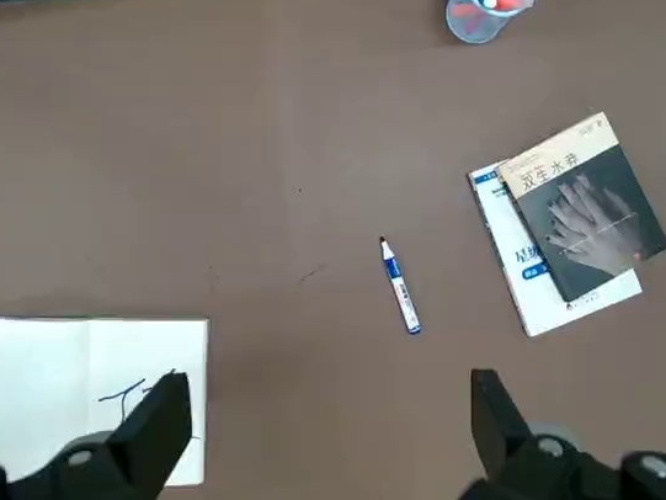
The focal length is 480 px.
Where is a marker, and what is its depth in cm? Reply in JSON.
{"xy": [393, 271], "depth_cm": 64.1}
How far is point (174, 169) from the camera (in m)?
0.64
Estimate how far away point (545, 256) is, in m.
0.64
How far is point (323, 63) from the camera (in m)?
0.66
